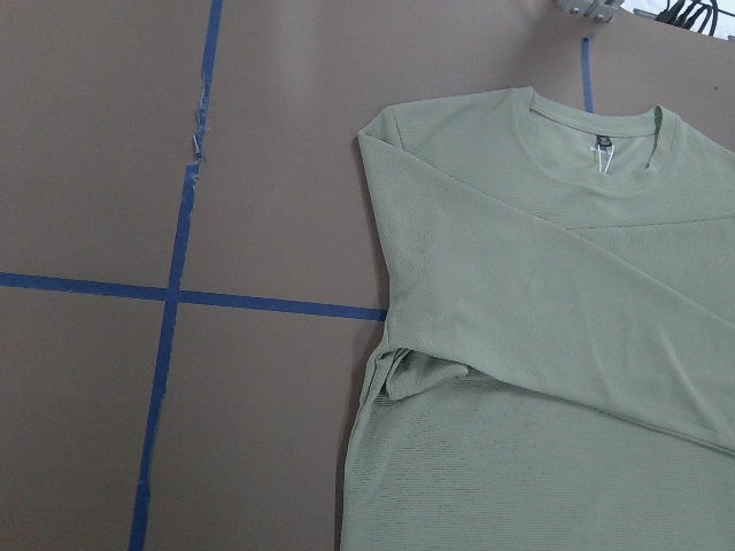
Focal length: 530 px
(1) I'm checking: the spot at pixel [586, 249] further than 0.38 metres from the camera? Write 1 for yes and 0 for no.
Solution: 1
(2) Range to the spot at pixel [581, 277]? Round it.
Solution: ~0.52 metres
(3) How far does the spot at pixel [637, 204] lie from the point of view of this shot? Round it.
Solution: ~0.56 metres
